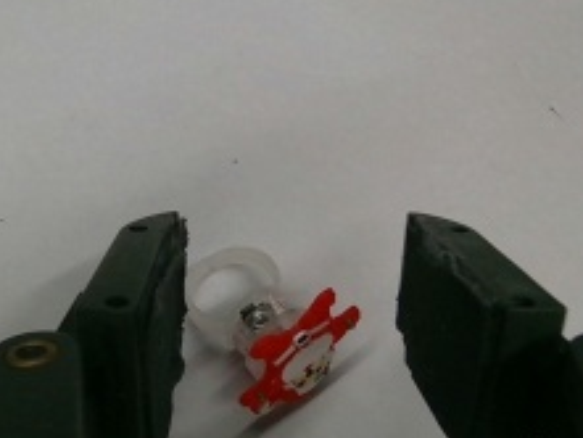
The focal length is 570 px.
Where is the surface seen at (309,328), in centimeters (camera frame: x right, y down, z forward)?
(0.3, 2.0, 10.2)

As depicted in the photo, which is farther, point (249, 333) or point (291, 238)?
point (291, 238)

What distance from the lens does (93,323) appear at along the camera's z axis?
68mm

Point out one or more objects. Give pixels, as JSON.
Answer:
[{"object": "small red-and-white toy ring", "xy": [275, 328]}]

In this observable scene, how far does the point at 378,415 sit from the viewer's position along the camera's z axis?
0.382 feet

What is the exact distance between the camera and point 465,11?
188 mm

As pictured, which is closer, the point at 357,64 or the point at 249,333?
the point at 249,333

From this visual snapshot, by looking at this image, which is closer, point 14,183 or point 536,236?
point 14,183

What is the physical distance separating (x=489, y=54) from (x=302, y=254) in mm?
96

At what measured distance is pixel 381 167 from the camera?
148 millimetres

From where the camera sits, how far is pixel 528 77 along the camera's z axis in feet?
0.594

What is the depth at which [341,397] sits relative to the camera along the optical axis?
0.116 meters

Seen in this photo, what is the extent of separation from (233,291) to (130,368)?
0.053m

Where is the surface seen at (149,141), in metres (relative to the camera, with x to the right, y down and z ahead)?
(-0.034, -0.018, 0.133)

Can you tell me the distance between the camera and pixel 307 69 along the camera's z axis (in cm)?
15.7

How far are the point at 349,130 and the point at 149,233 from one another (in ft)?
0.252

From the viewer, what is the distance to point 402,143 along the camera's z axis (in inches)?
6.06

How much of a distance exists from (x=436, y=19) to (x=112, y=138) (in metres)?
0.108
